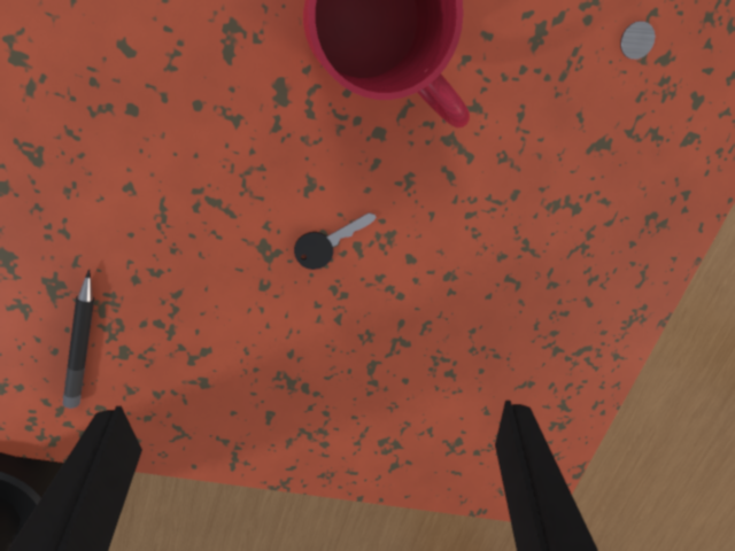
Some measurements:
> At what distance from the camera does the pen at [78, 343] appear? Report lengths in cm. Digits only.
36.6
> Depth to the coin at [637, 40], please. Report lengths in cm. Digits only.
34.2
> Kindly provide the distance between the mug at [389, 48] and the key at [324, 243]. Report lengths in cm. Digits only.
12.5
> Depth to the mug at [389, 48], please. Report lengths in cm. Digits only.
32.4
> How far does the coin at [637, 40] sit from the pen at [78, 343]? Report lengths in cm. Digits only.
39.9
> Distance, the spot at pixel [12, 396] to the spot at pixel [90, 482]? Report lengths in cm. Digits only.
36.1
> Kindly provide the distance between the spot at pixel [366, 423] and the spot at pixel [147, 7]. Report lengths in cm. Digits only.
31.3
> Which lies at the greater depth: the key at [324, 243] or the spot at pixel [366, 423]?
spot at pixel [366, 423]
